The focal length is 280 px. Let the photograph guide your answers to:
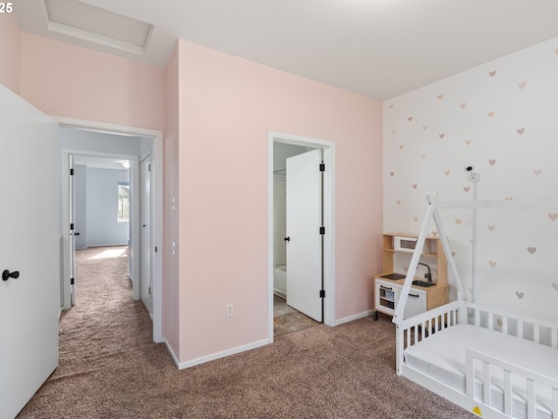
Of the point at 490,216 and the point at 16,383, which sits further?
the point at 490,216

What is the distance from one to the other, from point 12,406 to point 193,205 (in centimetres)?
163

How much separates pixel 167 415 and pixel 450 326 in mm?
2509

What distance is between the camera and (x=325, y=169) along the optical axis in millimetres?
3240

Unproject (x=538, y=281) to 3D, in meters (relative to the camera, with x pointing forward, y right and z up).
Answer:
(2.31, 2.15, -0.60)

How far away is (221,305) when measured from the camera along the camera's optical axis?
2492mm

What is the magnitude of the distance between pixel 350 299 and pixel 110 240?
9006mm

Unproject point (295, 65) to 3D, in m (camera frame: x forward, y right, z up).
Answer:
(2.74, 0.16, 1.40)

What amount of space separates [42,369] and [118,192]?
343 inches

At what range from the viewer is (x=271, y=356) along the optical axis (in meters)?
2.50

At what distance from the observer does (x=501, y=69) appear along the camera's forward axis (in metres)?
2.54

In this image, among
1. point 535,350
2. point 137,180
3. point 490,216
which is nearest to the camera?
point 535,350

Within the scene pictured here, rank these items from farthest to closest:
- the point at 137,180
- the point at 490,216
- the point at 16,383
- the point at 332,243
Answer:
the point at 137,180 > the point at 332,243 > the point at 490,216 > the point at 16,383

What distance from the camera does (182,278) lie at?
90.8 inches

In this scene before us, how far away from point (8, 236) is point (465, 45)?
11.8 feet

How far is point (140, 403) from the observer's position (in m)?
1.89

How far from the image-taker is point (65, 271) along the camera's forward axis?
368cm

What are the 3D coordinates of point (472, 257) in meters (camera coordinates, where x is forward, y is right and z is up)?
(2.74, 1.89, -0.47)

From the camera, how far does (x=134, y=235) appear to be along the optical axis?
422 centimetres

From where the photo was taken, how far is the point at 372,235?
3544 millimetres

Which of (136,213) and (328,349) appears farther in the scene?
(136,213)

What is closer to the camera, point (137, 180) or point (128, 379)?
point (128, 379)

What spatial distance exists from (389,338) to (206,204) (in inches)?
88.2
